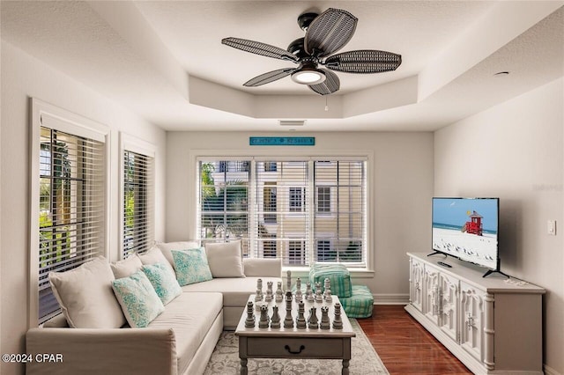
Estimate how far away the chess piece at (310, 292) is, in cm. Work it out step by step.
Edge pixels: (309, 283), (309, 302)
True size ≈ 18.4 cm
Size in pixels = 302 - 283 = 19 px
Focal length ≈ 340 px
Depth = focal length · true size / size in pixels = 340 · 18.4 / 19 = 329.3 cm
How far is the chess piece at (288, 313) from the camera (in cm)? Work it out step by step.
Edge pixels: (288, 291), (288, 328)
True size ≈ 29.5 cm
Size in pixels = 328 - 291 = 37 px
Depth = focal length · true size / size in pixels = 340 · 29.5 / 37 = 271.1 cm
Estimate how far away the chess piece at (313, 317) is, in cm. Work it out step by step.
Edge pixels: (311, 307), (313, 329)
True size ≈ 16.7 cm
Size in pixels = √((313 - 311)² + (329 - 307)²) = 22 px
Depth = focal length · true size / size in pixels = 340 · 16.7 / 22 = 258.1 cm
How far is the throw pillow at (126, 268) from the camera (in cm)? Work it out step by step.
Edge pixels: (112, 272), (140, 261)
True size ≈ 26.4 cm
Size in pixels = √((140 - 112)² + (272 - 261)²) = 30 px
Depth = focal length · true size / size in pixels = 340 · 26.4 / 30 = 299.2 cm
